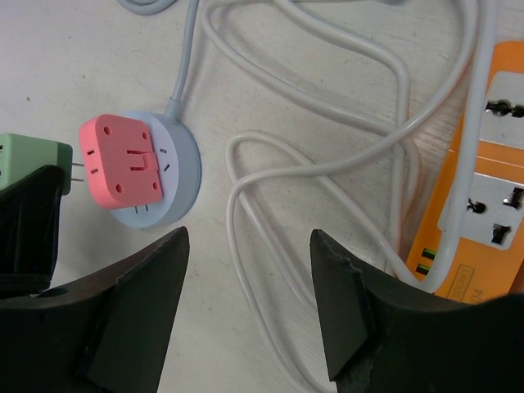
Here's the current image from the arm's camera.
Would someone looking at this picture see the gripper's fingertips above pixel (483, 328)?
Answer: Yes.
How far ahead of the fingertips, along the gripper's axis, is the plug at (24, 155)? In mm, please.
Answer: That'd be 82 mm.
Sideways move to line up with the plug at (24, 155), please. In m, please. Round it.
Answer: 0.16 m left, roughly.
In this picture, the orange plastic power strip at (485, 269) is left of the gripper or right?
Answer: Right, that's it.
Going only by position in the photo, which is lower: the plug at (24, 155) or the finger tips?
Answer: In the photo, the finger tips appear lower than the plug at (24, 155).
